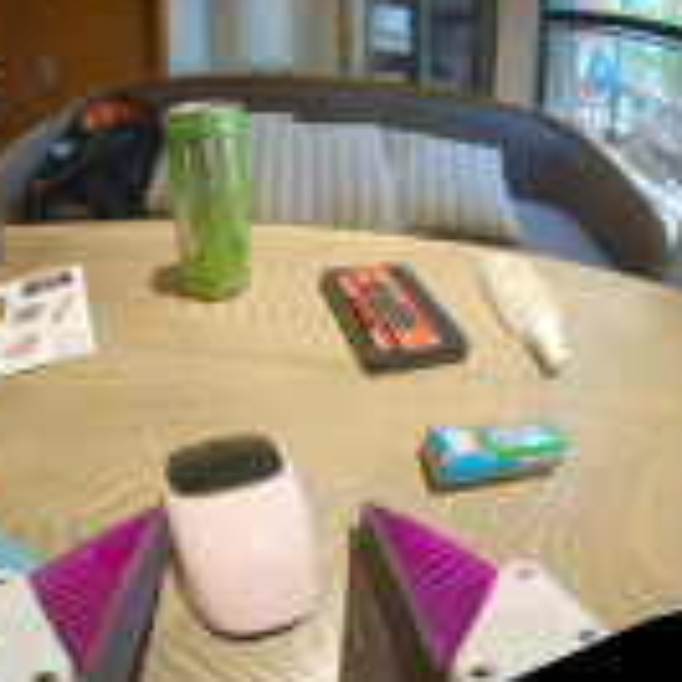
What's the camera's distance to the surface at [520, 453]? Answer in centimeters. No need to be exact. 23 cm
The surface at [546, 387] vs the surface at [551, 89], which is nearer the lens? the surface at [546, 387]
The surface at [125, 371] — depth? Answer in centimeters. No need to be exact. 27 cm
Looking at this photo, what's the depth of the surface at [243, 84]? Answer in centimeters. No need to be exact. 126 cm
Measure the straight-line distance from the surface at [243, 84] to the surface at [520, 453]. Answer in centimeters. No need to be exact. 142 cm
